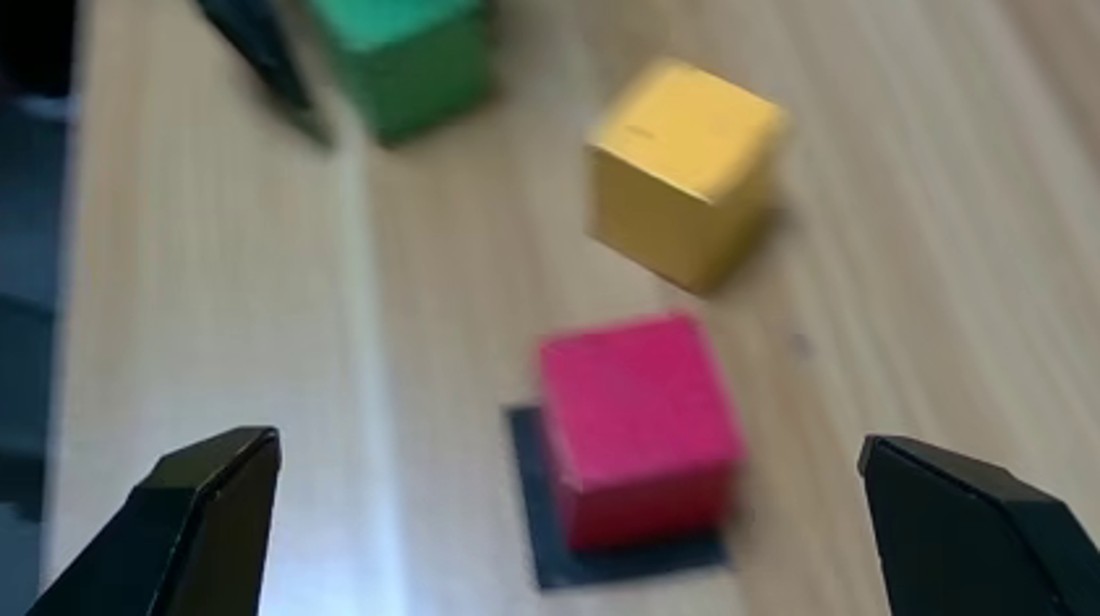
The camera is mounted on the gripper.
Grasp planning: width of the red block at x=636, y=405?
~0.043m
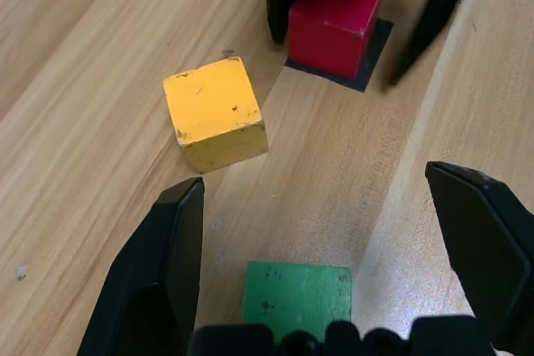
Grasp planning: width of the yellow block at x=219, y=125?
~0.039m
